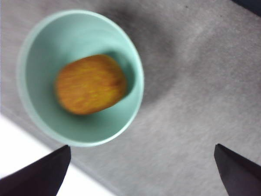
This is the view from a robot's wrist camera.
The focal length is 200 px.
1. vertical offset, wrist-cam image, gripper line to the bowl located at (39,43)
Move 0.058 metres up.
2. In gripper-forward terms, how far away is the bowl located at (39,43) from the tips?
Something like 0.092 metres.
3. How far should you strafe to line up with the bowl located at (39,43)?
Close to 0.099 metres to the left.
